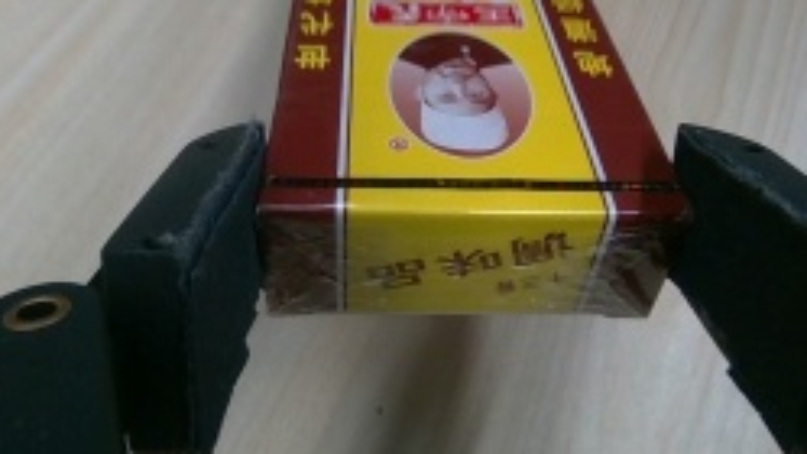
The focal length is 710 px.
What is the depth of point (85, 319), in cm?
6.1
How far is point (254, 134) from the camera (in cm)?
8.4
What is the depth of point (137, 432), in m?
0.067
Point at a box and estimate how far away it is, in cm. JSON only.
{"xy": [471, 192], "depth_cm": 8.1}
